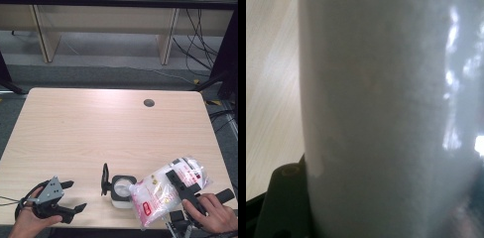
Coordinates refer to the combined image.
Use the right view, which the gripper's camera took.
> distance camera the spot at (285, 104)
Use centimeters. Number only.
29.9
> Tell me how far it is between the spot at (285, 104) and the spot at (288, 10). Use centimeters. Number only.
12.0
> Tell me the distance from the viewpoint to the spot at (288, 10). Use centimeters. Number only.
23.6
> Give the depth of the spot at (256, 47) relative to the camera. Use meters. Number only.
0.212
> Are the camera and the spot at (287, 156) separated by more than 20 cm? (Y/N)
Y
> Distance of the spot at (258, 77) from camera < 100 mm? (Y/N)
N
